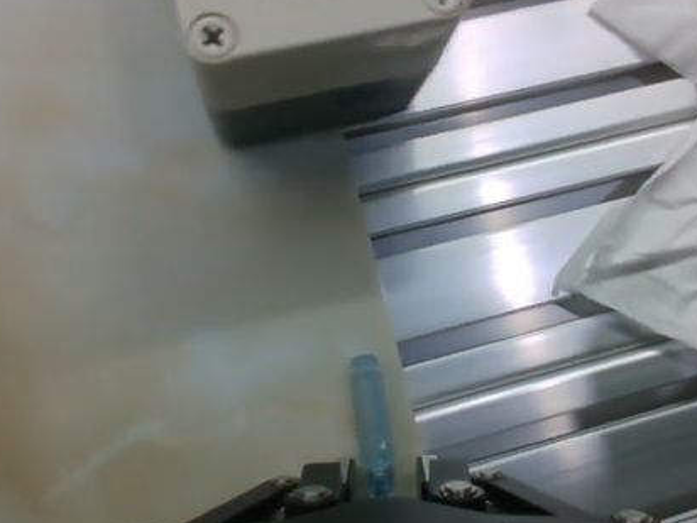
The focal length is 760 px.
Along the viewing direction, how far away is the point at (154, 471)?
1. 72 mm 2. 137 mm 3. 260 mm 4. 494 mm
3
Give me the depth of the point at (63, 202).
1. 159 mm 2. 266 mm 3. 445 mm 4. 95 mm
2
How far away does the point at (313, 293) sit from the point where this was shot?
1. 1223 mm 2. 573 mm 3. 269 mm 4. 2608 mm
3
